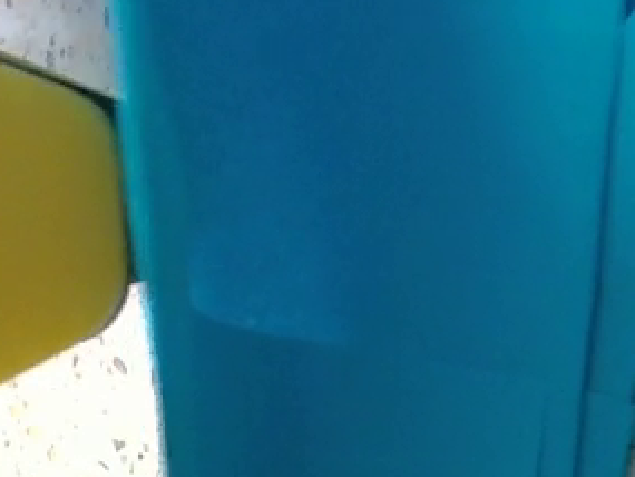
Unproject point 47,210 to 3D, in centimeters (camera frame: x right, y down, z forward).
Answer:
(-1.6, -0.2, 5.3)

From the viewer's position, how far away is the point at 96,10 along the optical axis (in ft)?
0.490

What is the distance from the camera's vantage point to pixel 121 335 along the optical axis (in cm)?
14.7

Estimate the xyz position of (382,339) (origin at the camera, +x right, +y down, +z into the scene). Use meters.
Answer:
(0.007, 0.011, 0.098)

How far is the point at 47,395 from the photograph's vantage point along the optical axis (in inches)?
6.64

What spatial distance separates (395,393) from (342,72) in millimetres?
36

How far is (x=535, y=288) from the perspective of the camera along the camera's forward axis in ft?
0.290

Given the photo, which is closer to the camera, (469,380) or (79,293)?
(79,293)

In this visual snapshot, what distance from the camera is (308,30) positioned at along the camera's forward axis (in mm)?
102

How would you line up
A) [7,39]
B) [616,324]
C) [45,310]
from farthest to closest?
1. [7,39]
2. [616,324]
3. [45,310]

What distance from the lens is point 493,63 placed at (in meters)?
0.091

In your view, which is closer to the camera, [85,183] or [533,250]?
[85,183]

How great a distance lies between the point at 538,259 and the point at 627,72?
0.018 meters

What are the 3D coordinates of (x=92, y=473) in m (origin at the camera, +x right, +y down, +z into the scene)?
(-0.042, 0.044, 0.157)

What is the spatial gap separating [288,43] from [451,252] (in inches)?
1.22

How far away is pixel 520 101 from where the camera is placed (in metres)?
0.089

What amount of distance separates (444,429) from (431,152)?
0.096 ft

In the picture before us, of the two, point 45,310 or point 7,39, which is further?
point 7,39

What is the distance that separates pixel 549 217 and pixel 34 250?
5.3 cm

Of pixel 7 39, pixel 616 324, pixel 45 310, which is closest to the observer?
pixel 45 310

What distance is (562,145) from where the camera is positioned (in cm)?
8.6

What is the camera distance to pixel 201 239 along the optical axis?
107mm
